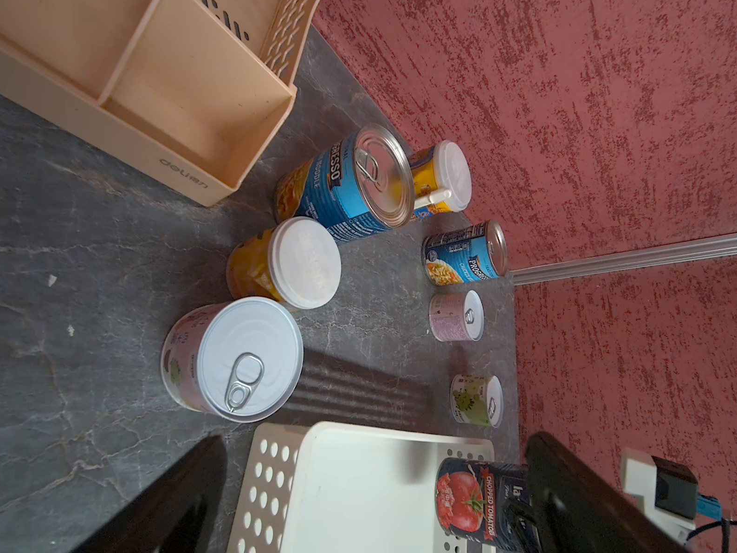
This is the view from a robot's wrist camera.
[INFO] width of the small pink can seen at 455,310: 9 cm.
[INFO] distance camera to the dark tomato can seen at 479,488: 33 cm.
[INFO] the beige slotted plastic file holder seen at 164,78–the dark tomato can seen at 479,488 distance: 44 cm.
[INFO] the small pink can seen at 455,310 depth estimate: 49 cm.
